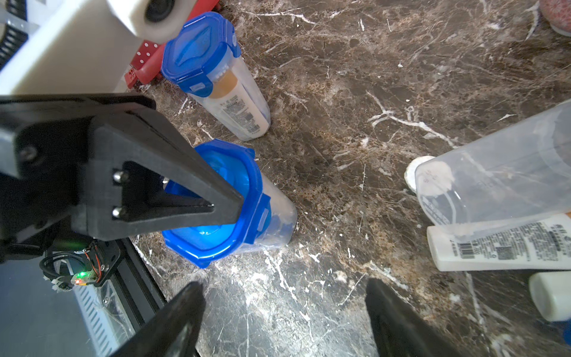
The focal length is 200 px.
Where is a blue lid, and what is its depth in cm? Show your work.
Position in the image: (195, 52)
Endpoints: (176, 84), (226, 19)
Apparent span = √((226 - 176)² + (84 - 19)²) = 82 px
Physical span ≈ 8.2 cm
Depth = focal length · physical span / apparent span = 200 · 8.2 / 82 = 20.0 cm
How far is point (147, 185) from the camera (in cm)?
12.6
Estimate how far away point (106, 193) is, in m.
0.102
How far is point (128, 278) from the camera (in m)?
0.333
